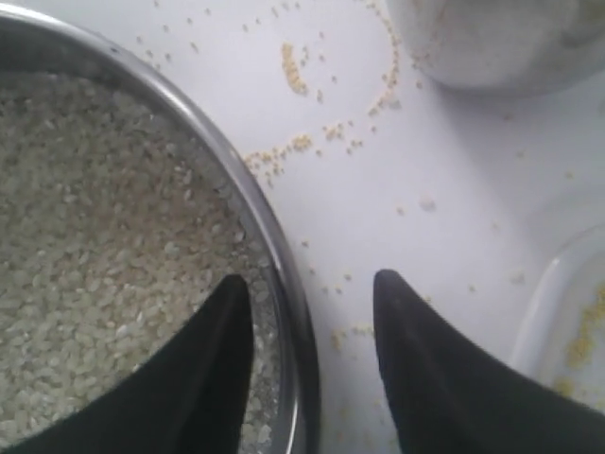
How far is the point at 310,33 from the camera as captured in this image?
0.512 ft

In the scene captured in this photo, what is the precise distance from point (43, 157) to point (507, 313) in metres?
0.152

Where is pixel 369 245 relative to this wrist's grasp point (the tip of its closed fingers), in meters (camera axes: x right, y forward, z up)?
(0.021, 0.024, 0.021)

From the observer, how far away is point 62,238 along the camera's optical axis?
14.8 cm

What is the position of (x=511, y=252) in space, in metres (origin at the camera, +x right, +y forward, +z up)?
(0.063, 0.141, -0.013)

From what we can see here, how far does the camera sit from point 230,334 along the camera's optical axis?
0.090 m

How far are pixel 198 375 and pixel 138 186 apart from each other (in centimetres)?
8.8

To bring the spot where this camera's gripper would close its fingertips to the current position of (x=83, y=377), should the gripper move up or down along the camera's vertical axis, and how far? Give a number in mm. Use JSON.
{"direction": "down", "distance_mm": 19}

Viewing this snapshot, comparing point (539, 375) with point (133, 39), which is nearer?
point (539, 375)

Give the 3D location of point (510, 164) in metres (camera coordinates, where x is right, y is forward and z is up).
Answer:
(0.065, 0.146, 0.014)

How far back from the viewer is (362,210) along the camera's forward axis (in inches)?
5.71

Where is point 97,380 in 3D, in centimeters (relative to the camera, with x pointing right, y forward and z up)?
(-6.1, 14.1, -5.2)

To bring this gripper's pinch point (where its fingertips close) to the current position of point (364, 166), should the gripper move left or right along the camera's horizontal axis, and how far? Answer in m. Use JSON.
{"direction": "right", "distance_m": 0.021}

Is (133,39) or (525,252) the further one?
(133,39)

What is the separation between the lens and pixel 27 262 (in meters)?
0.148

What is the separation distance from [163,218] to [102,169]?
0.085ft

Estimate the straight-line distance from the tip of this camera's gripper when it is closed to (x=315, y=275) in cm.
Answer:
2.7

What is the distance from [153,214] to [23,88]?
0.207ft

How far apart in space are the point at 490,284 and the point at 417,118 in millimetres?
56

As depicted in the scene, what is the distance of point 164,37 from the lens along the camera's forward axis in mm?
160

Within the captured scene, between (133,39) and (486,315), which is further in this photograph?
(133,39)

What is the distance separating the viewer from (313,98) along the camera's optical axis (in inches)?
6.01

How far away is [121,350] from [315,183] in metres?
0.078

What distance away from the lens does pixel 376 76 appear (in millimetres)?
152

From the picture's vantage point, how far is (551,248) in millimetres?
138
